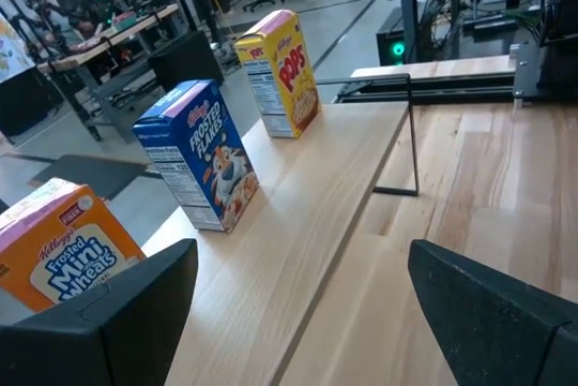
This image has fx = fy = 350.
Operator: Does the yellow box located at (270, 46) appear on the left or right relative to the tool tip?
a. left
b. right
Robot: a
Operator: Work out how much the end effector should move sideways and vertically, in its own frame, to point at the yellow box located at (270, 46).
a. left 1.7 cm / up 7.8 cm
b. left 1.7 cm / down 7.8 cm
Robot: a
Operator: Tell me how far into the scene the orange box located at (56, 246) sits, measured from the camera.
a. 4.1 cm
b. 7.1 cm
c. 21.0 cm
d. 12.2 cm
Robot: c
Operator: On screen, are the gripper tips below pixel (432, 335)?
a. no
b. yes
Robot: a
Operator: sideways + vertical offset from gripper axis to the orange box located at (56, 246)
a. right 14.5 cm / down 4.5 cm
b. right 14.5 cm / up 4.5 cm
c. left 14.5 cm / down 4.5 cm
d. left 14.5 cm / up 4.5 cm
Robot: c
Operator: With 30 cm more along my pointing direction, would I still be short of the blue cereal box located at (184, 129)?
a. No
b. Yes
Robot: a
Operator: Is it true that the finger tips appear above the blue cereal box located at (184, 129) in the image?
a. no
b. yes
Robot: a
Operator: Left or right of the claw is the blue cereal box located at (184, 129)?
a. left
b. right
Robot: a
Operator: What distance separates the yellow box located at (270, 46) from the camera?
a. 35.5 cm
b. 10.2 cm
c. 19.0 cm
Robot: a
